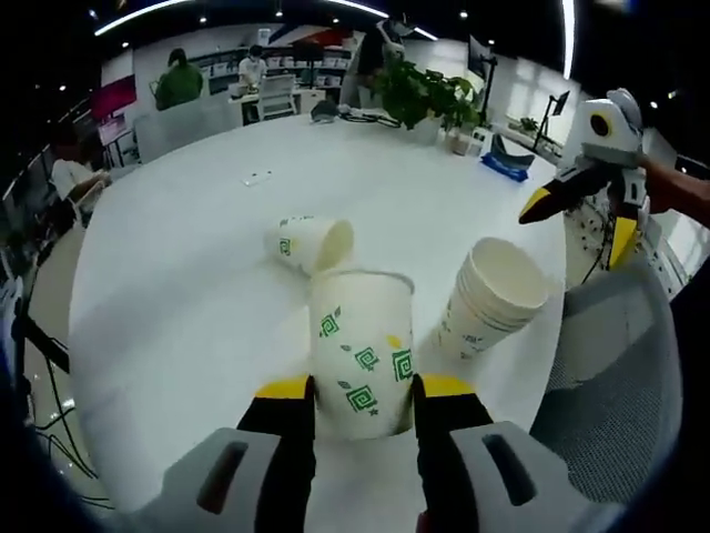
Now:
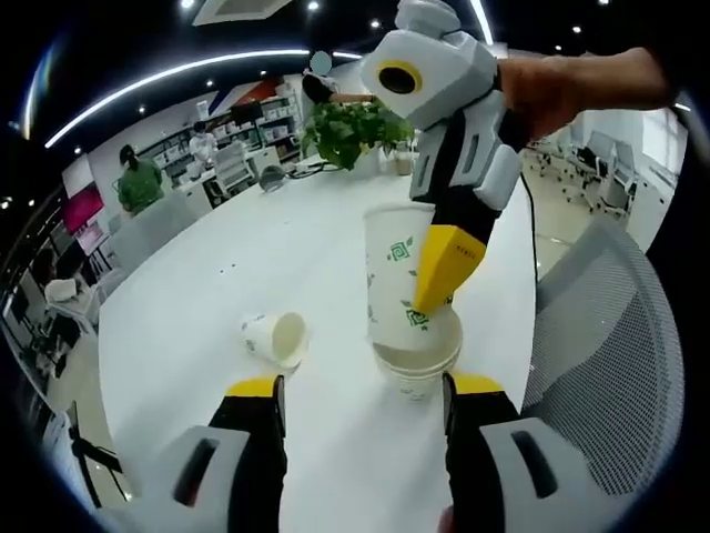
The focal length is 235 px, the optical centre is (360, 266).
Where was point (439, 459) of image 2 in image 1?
hidden
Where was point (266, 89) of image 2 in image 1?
[333, 37]
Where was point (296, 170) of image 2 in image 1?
[350, 113]
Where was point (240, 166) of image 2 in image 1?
[284, 98]
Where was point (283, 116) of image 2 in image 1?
[340, 67]
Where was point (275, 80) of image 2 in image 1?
[344, 32]
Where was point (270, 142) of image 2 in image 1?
[320, 87]
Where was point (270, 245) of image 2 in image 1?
[314, 166]
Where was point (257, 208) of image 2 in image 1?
[302, 134]
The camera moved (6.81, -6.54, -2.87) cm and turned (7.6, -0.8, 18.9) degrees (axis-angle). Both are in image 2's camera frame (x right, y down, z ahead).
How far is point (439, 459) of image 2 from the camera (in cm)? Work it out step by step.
In image 1: hidden, so can't triangulate
Depth by eye ≈ 16.8 cm
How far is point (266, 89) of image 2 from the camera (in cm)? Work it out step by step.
In image 1: (333, 37)
Lens distortion: too large to triangulate
Depth by eye ≈ 436.5 cm
